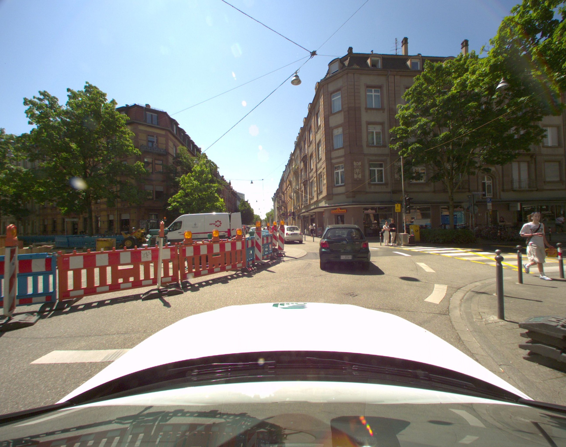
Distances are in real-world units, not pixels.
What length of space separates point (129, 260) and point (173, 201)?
83.1 feet

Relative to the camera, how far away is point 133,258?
5.12m

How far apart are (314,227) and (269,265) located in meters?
17.7

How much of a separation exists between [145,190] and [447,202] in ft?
115

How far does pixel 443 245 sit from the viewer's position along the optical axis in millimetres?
13745

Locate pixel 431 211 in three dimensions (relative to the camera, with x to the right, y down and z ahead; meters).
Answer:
(13.57, -0.98, 19.84)

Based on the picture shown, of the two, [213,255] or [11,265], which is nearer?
[11,265]

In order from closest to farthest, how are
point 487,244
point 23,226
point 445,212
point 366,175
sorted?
1. point 487,244
2. point 366,175
3. point 445,212
4. point 23,226

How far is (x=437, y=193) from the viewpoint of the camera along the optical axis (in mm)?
20039

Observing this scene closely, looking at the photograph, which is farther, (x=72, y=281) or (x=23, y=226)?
(x=23, y=226)

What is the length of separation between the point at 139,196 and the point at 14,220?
38362mm

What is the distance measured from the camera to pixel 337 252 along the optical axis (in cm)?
683

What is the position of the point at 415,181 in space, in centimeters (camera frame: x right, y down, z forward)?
(1227, -384, 2017)

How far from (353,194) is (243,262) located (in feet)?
48.8

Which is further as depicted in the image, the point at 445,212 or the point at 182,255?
the point at 445,212

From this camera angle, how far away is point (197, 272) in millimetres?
5995

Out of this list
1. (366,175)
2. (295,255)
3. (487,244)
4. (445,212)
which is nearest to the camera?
(295,255)

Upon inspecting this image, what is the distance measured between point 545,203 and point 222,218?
30.6 m

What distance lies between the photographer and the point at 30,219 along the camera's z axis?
3723 cm

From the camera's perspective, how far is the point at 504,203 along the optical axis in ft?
67.2

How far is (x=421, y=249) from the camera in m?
11.8

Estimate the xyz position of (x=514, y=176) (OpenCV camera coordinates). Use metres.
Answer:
(22.30, -4.41, 20.72)

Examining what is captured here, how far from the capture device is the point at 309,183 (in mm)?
30244
